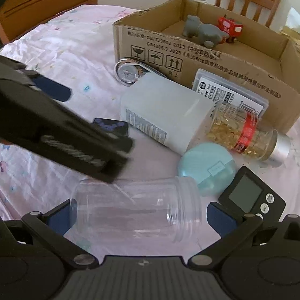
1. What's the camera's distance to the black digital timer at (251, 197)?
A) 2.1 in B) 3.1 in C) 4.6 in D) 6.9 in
D)
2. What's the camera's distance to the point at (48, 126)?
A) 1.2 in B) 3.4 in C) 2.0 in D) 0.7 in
B)
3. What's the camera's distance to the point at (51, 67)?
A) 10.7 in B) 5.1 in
A)
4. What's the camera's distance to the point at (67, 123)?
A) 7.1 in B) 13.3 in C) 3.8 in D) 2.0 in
C)
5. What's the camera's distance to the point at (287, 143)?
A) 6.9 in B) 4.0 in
A)
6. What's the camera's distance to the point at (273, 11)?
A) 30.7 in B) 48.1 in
A)
